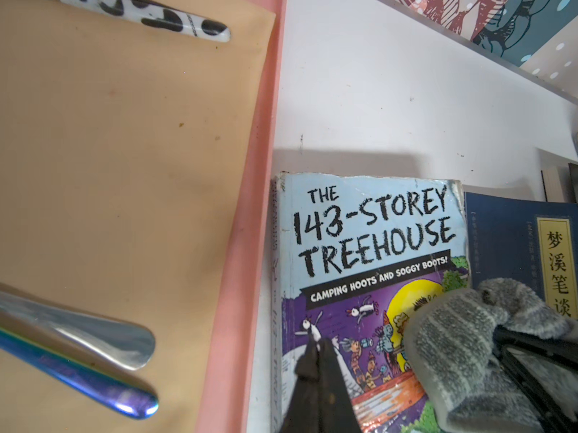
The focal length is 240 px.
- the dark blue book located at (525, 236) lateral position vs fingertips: right 20.4 cm
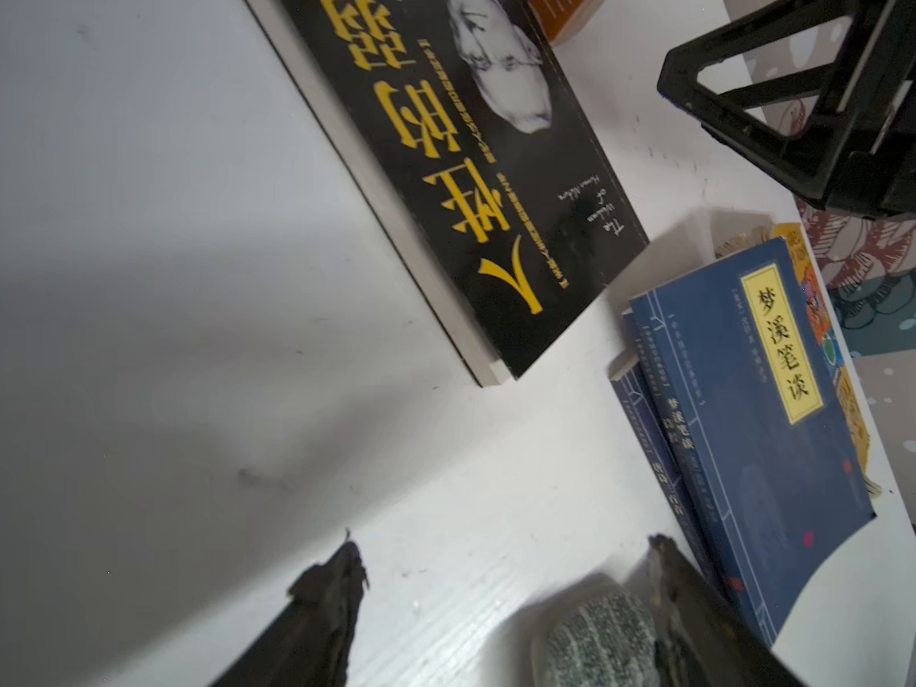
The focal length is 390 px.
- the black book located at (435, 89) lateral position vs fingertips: left 2.9 cm
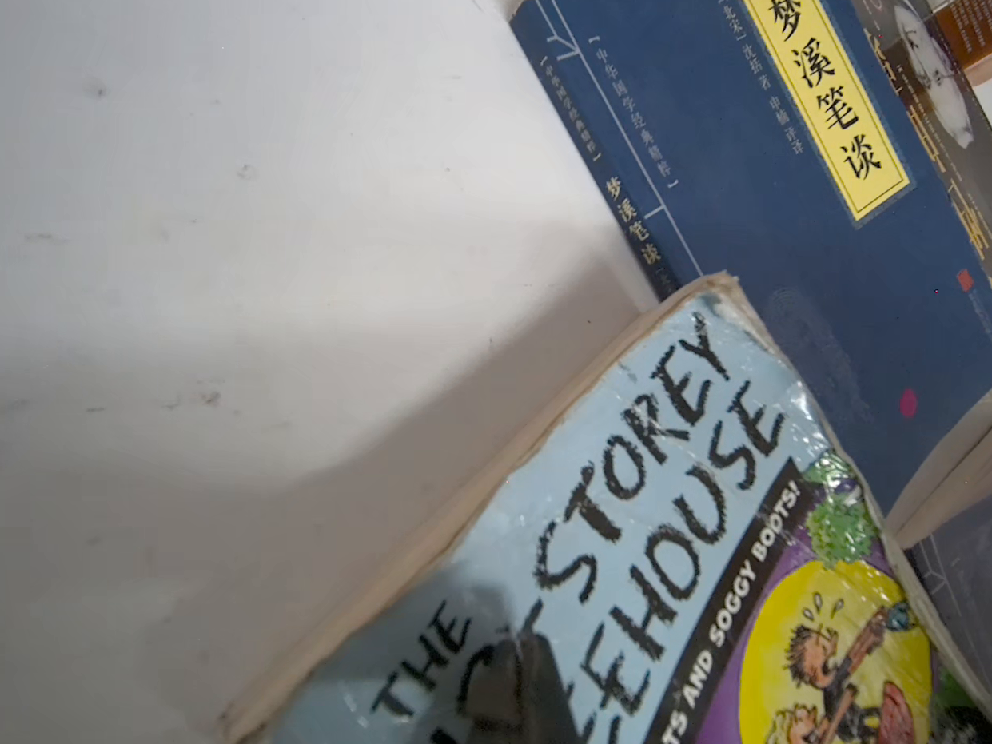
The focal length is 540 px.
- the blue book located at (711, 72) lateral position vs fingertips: right 6.6 cm
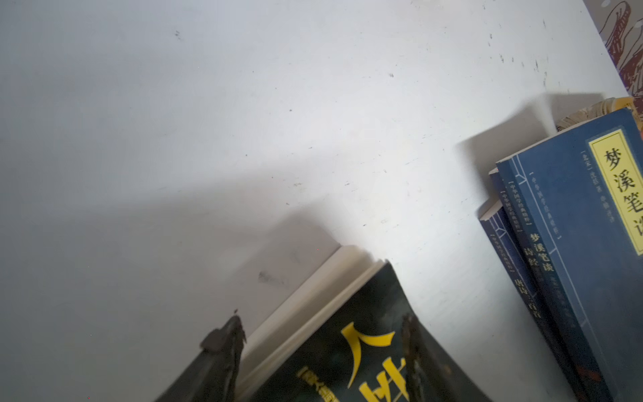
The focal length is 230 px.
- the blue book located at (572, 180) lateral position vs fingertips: right 19.6 cm
